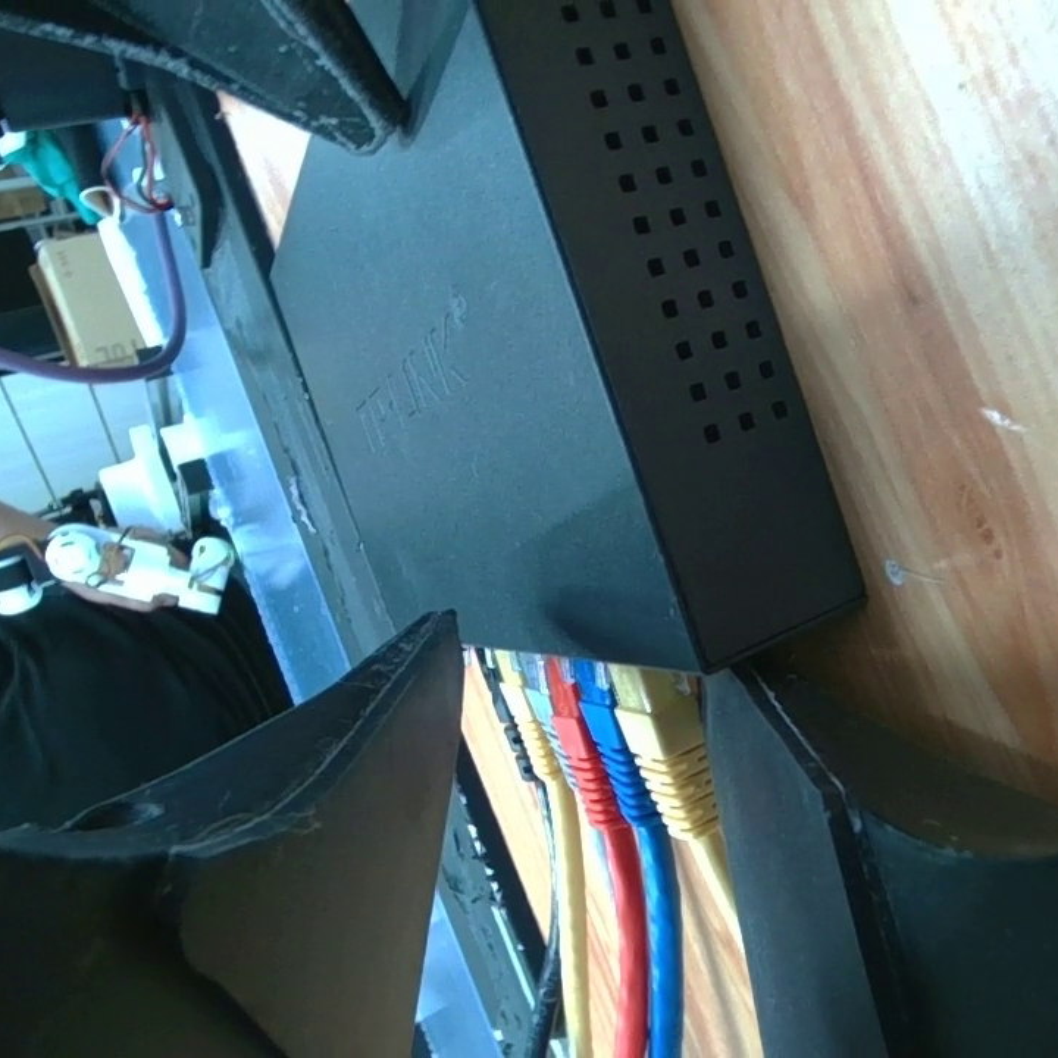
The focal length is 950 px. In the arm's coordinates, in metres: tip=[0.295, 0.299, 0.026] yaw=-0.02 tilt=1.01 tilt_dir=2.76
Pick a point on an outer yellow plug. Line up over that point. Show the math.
Outer yellow plug: at (673, 750)
Going straight down, the gripper lands at: (593, 634)
Error right in the image: about 0.020 m
Error up in the image: about -0.009 m
Image right, in the arm's axes = (cos(yaw), sin(yaw)) = (cos(-0.02), sin(-0.02)) = (1.000, -0.020)
Image up, in the arm's axes = (-sin(yaw), cos(yaw)) = (0.020, 1.000)
Move = error right * image right + error up * image up = 0.020 * (1.000, -0.020) + (-0.009) * (0.020, 1.000) = (0.020, -0.009) m
Goal = tip + move = (0.295, 0.299) + (0.020, -0.009) = (0.315, 0.290) m
Length of the move = sqrt(0.020^2 + (-0.009)^2) = 0.022 m
Lined up already (within 0.02 m)? 0.022 >= 0.02, so no
